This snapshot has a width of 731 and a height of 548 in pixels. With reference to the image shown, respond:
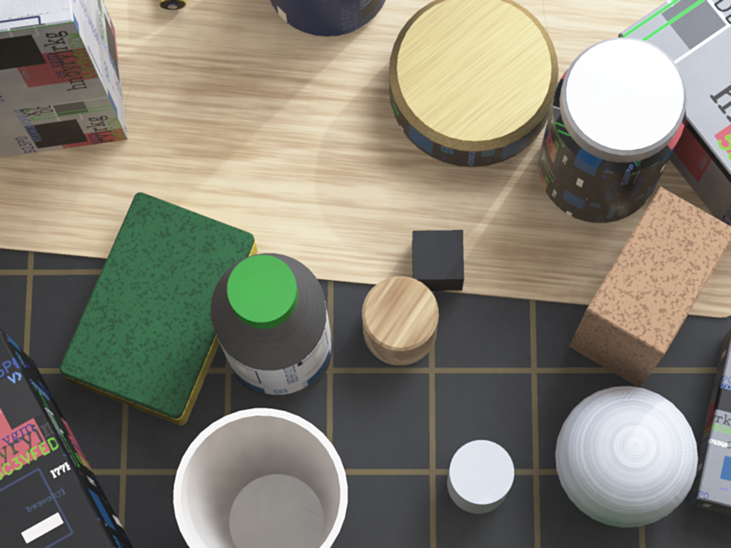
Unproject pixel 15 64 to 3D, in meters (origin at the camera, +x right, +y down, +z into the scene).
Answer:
(-0.157, -0.094, 0.805)

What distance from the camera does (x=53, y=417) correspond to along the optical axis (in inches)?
33.14

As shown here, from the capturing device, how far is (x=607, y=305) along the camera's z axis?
81.4cm

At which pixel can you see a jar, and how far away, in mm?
(612, 129), 804 mm

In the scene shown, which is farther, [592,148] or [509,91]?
[509,91]

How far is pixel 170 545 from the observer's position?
877mm

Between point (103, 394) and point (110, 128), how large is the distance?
0.441ft

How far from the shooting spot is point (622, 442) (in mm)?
820

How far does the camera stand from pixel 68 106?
866 millimetres

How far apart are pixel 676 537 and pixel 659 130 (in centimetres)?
20.7

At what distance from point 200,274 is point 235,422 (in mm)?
121

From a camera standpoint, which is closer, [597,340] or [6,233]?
[597,340]

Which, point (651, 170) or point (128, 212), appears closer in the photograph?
point (651, 170)

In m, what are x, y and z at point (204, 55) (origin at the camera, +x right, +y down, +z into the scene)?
(-0.084, -0.114, 0.936)

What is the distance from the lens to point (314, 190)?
918 millimetres

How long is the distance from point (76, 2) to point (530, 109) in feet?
0.773

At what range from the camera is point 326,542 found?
2.507ft

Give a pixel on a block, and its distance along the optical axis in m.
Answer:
(438, 259), 0.882 m

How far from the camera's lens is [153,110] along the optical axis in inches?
36.59
